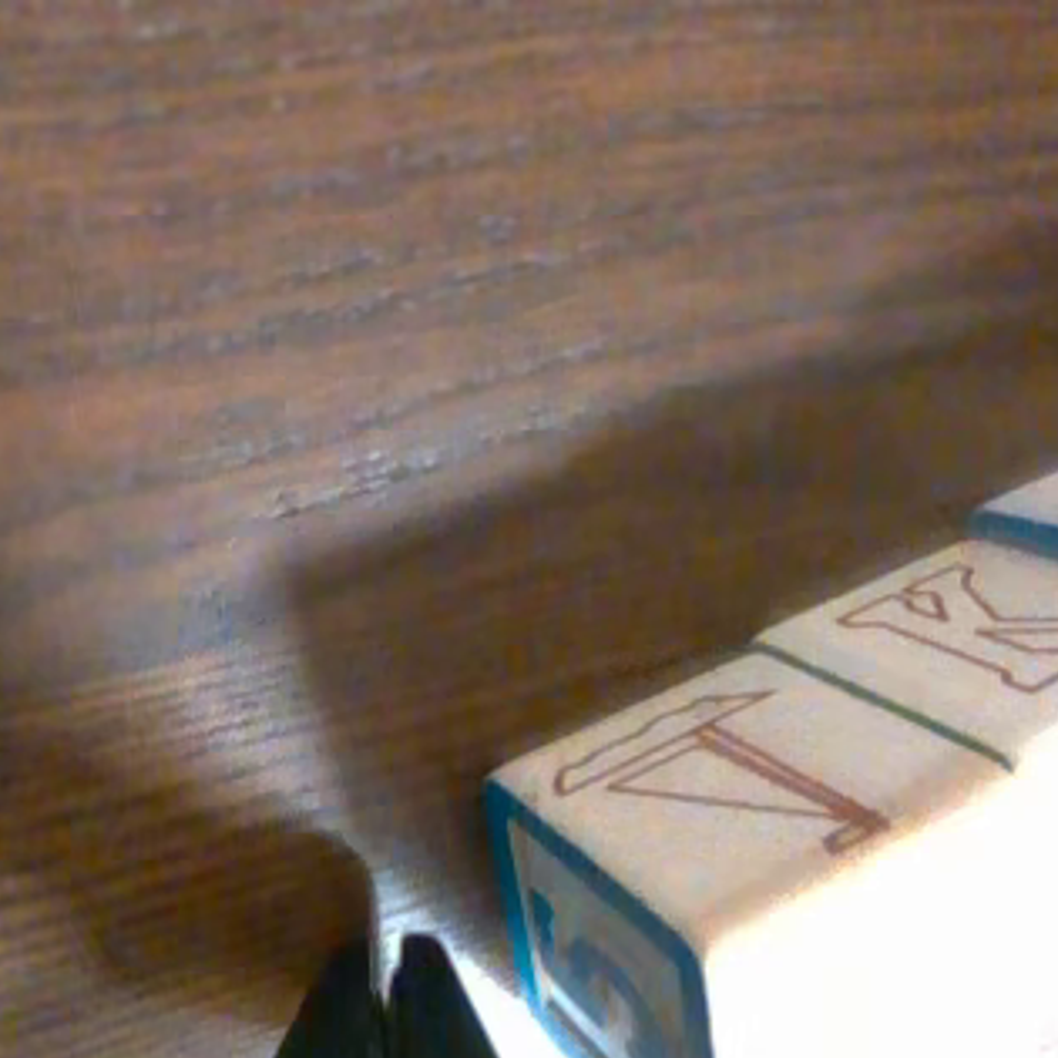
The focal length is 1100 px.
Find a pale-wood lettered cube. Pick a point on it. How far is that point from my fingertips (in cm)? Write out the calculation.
Where the fingertips would meet: pixel (387, 993), depth ≈ 9.5 cm
Pale-wood lettered cube: pixel (710, 804), depth ≈ 8.4 cm
Ahead = object depth - fingertip depth = 8.4 - 9.5 = -1.1 cm
Right of the fingertips ≈ 2.5 cm
Down from the fingertips ≈ -1.9 cm
Distance = √(ahead² + right² + down²) = √((-1.1)² + 2.5² + (-1.9)²) = 3.3 cm
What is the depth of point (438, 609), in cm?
9.1
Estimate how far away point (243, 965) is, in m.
0.093
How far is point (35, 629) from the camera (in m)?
0.077
